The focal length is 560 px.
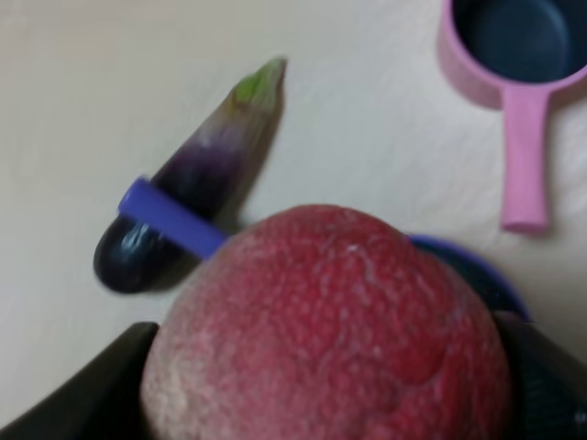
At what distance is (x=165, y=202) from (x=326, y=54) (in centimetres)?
14.2

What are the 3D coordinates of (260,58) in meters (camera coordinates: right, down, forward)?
(-0.020, -0.102, 0.358)

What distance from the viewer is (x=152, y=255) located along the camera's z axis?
312 millimetres

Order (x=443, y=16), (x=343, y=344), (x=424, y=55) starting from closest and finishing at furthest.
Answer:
(x=343, y=344)
(x=443, y=16)
(x=424, y=55)

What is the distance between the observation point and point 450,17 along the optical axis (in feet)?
1.007

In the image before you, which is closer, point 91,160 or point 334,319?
point 334,319

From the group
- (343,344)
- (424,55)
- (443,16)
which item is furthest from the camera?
(424,55)

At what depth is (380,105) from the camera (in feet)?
1.138

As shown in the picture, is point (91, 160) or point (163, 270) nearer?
point (163, 270)

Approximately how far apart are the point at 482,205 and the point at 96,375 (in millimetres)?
288

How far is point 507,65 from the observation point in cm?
33.6

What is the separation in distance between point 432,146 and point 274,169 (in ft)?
0.321

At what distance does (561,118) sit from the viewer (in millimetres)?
333

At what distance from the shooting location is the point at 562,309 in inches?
12.76

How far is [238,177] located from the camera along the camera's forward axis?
1.088ft

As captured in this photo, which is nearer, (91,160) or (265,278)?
(265,278)

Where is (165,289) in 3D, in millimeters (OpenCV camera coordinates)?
(-79, 45, 348)

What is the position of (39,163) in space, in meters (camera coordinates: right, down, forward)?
(-0.163, -0.035, 0.364)

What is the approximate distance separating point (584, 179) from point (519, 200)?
0.085 m

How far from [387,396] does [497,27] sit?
316 mm

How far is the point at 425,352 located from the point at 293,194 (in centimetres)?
26.9

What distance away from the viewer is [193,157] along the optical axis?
0.319m

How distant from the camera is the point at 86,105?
1.198 ft
